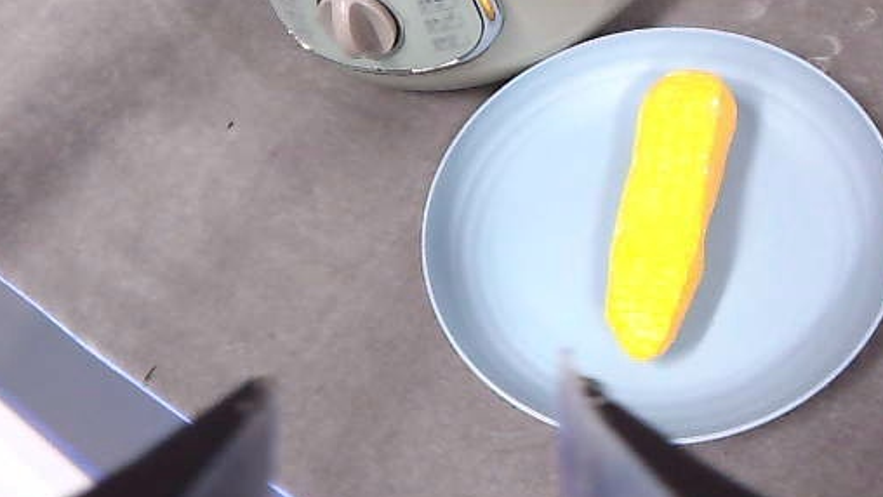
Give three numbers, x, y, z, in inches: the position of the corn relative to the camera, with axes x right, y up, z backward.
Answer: (4.5, 2.1, -13.2)
